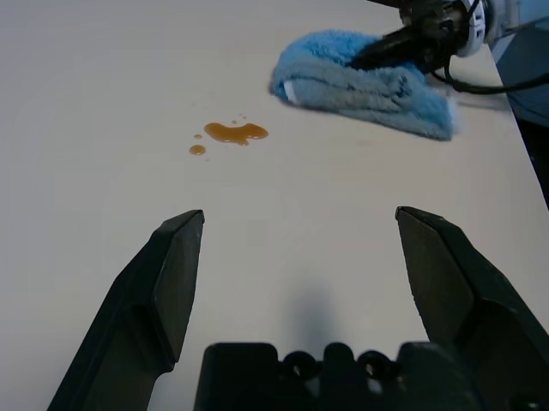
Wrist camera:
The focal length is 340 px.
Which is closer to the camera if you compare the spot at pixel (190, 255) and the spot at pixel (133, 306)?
The spot at pixel (133, 306).

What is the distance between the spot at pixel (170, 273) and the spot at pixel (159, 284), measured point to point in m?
0.008 m.

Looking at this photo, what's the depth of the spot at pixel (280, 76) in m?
0.336 m.

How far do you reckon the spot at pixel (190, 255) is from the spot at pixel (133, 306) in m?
0.034 m.

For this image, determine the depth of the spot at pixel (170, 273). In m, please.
0.090 m.

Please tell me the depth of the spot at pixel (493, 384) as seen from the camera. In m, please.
0.074 m.

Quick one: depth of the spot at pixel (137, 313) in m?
0.076 m.

